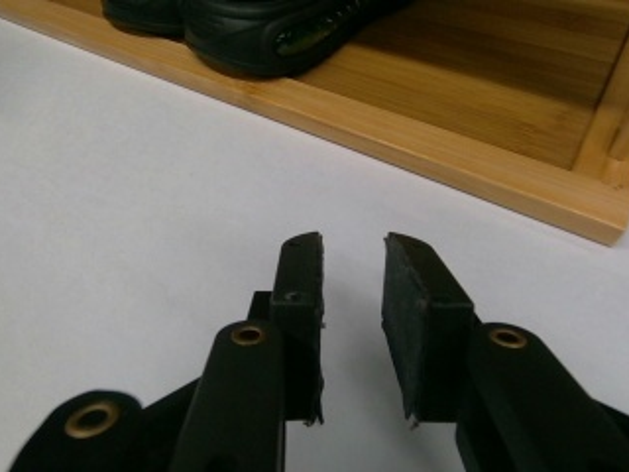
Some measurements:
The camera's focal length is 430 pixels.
1. Estimate how far from the lens the surface at (376, 54) is. In centimetres, please. Digits only.
21.8
2. Estimate the real-world distance between the surface at (301, 423) and the surface at (28, 166). In centimetres, please. Digits only.
17.1
3. From the camera's viewpoint, is the surface at (28, 166) closer in than the surface at (191, 227)? True or false?
false
